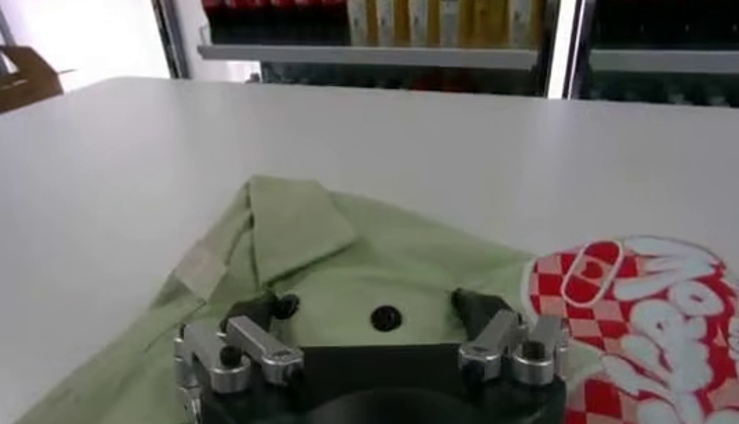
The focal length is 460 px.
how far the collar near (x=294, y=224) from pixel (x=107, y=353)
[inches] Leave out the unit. 5.0
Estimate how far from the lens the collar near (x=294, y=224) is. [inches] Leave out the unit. 11.9
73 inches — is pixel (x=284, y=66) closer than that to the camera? Yes
